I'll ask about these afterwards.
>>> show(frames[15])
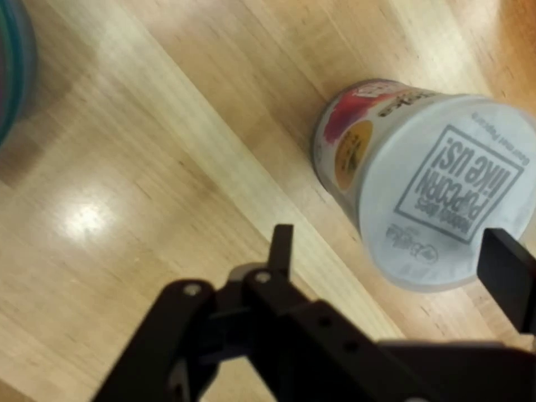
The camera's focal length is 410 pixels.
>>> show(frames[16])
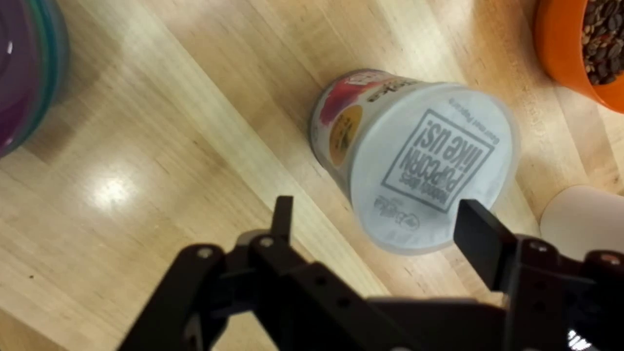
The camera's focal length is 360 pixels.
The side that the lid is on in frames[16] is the right.
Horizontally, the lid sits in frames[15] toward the right.
